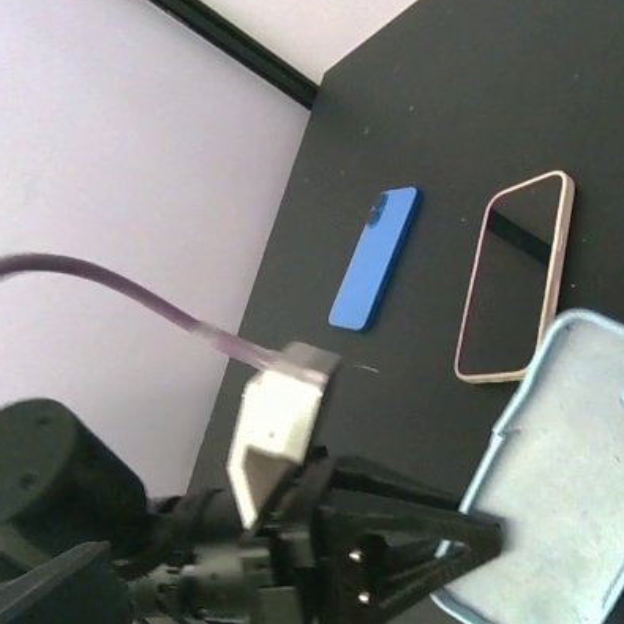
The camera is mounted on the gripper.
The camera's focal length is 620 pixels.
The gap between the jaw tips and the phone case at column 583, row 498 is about 17.8 centimetres.
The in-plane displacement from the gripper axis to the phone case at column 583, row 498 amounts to 7.1 centimetres right and 9.2 centimetres down.
